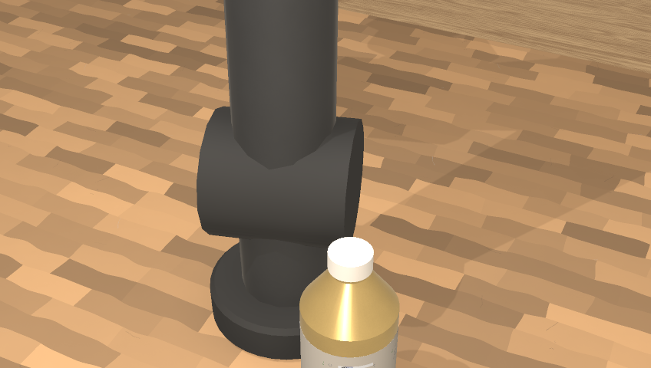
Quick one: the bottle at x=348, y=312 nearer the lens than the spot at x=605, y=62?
yes
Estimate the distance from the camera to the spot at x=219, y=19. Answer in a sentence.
Relative to the camera, the spot at x=219, y=19 sits at a depth of 118.4 cm.
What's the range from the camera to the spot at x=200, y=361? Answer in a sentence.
The z-distance from the camera to the spot at x=200, y=361 is 67.4 cm.
